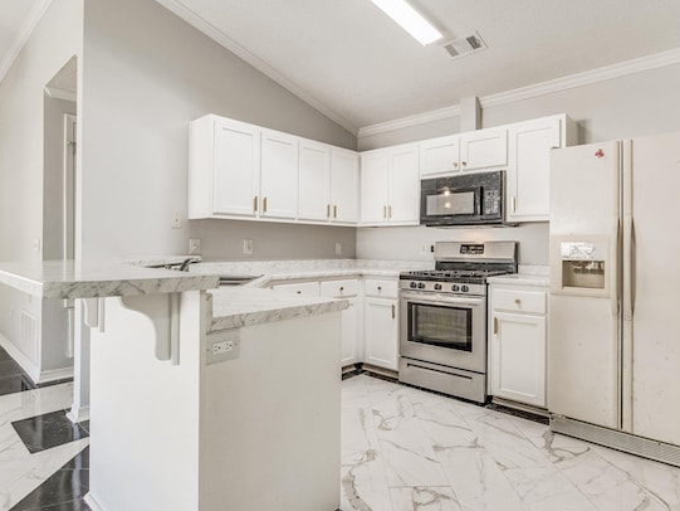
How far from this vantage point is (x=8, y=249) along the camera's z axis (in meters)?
4.55

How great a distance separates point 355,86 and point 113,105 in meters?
2.04

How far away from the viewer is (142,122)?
10.0 feet

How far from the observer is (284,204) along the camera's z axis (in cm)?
366

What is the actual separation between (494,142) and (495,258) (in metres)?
0.99

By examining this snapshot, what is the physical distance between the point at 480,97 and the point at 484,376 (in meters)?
2.44

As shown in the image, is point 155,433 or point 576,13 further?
point 576,13

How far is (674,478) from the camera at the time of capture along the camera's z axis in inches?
80.8

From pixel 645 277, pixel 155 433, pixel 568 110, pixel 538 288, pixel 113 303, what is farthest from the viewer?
pixel 568 110

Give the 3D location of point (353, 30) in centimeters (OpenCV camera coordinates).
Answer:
(11, -170, 315)

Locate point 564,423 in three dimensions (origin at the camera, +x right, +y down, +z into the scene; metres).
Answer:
(1.41, 1.05, 2.56)

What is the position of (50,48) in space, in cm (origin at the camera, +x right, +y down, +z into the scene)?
(-223, -160, 329)

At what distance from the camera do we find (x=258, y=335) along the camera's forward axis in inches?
53.1

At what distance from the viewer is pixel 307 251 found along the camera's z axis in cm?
427

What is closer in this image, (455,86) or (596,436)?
(596,436)

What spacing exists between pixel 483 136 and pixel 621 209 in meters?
1.35

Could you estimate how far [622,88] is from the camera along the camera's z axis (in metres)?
3.08

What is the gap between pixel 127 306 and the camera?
1.21 metres

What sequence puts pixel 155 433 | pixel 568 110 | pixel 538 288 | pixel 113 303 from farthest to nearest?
pixel 568 110 > pixel 538 288 > pixel 113 303 > pixel 155 433

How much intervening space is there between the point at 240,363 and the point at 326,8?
8.81 ft

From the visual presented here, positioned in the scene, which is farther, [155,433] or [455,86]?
[455,86]

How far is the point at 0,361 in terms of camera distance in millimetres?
4071

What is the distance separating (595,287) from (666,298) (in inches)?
14.0
